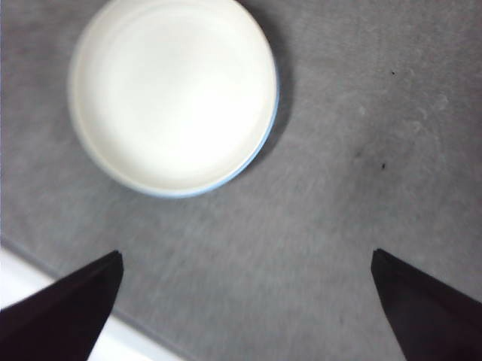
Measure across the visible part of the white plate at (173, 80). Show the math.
True size ≈ 21.3 cm
Opposite edges: (69, 98), (277, 98)
Size in the image = 277 − 69 = 208 px
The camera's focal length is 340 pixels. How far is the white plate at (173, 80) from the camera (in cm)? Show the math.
Depth = focal length × true size ÷ size in the image = 340 × 21.3 ÷ 208 = 34.8 cm
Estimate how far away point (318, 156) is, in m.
0.322
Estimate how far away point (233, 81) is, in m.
0.332
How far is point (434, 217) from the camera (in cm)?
30.1
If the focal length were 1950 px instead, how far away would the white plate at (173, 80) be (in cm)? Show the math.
Depth = focal length × true size ÷ size in the image = 1950 × 21.3 ÷ 208 = 199.7 cm
